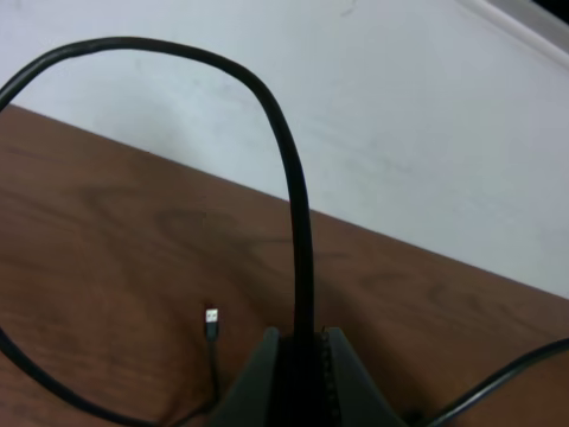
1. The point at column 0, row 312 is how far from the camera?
37.8 centimeters
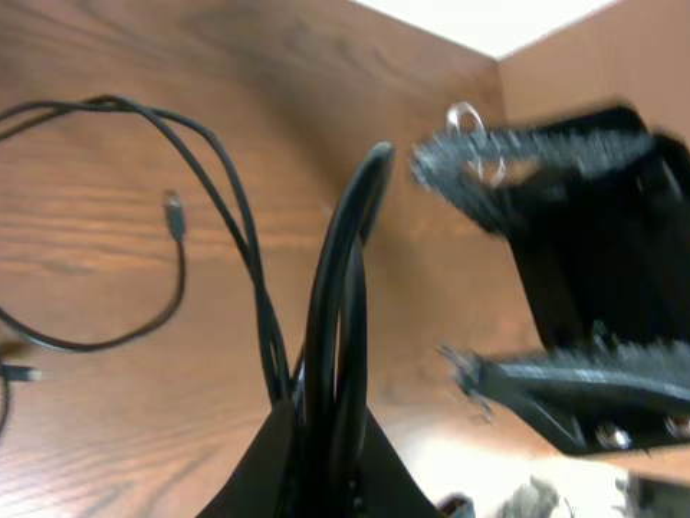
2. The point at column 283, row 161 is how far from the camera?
54.5 centimeters
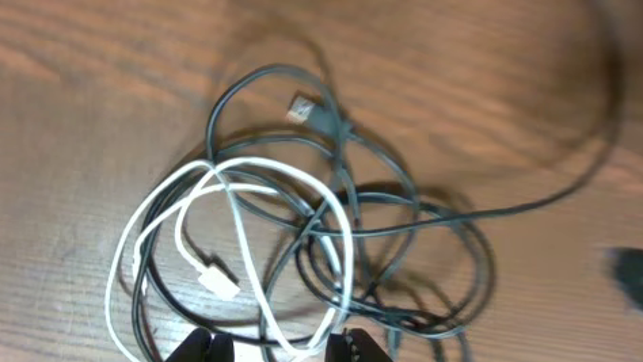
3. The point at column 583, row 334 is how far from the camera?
37.1 centimeters
